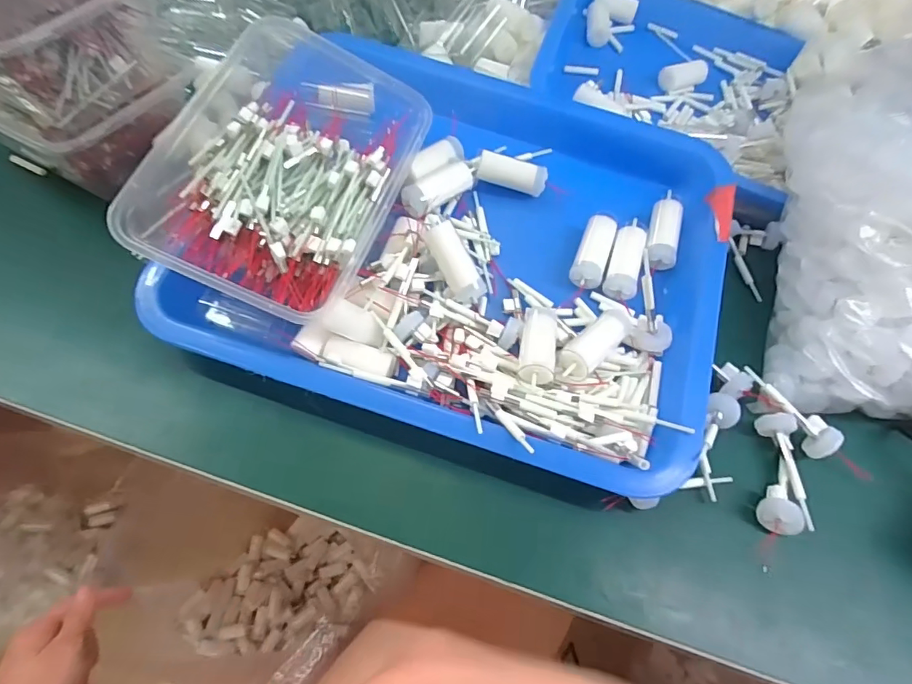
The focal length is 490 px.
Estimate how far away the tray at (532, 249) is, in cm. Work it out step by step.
Endpoints: (143, 267), (699, 453)
Real span ≈ 37.9 cm
Apparent span = sqrt((699 - 143)^2 + (453 - 267)^2) = 586 px
Depth = focal length * real span / apparent span = 490 * 37.9 / 586 = 31.7 cm
